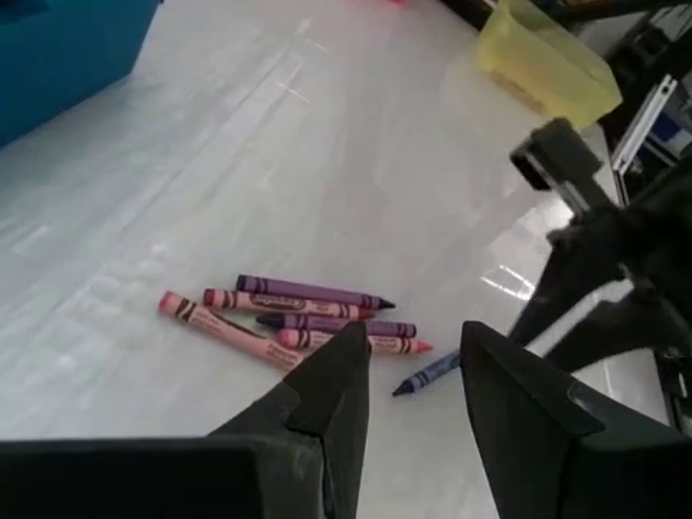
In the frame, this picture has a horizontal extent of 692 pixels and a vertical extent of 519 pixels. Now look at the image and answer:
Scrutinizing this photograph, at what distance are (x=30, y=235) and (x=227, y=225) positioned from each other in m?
0.087

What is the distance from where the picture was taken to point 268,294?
0.760 ft

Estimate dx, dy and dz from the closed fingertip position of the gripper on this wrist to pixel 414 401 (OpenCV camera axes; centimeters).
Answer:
(2.1, 5.6, 13.9)

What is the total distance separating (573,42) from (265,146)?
518mm

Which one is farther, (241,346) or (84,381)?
(241,346)

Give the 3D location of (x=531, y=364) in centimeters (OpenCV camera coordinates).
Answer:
(3.3, 1.8, 8.0)

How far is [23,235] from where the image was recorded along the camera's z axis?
201mm

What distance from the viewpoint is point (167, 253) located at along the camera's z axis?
0.229 m

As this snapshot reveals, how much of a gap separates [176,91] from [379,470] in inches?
9.82

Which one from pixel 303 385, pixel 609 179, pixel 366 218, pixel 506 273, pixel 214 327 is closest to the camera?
pixel 303 385

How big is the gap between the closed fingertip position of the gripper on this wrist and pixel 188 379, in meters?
0.126

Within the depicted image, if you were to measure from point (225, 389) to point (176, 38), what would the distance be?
25.1 cm

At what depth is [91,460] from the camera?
0.121 ft

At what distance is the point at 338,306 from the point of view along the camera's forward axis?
0.249 m

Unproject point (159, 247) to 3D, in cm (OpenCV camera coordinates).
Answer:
(-8.9, -0.6, 22.8)

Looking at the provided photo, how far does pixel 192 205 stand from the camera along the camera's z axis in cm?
25.2

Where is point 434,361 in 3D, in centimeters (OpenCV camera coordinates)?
(5.2, 6.0, 27.1)

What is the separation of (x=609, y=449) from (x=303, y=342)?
183mm

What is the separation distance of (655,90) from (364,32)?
0.431 m

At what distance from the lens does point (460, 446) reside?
245 mm

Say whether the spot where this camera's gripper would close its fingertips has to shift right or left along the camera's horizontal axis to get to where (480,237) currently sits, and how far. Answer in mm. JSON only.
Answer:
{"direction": "right", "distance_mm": 92}

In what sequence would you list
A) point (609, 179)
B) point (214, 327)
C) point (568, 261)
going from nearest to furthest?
point (214, 327), point (568, 261), point (609, 179)

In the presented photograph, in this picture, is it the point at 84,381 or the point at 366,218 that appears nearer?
the point at 84,381

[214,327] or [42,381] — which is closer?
[42,381]

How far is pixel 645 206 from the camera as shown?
8.78 inches

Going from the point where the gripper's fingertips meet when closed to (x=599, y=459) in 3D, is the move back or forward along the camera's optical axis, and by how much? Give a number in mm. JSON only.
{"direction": "back", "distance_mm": 58}

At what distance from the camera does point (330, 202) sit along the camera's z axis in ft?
1.003
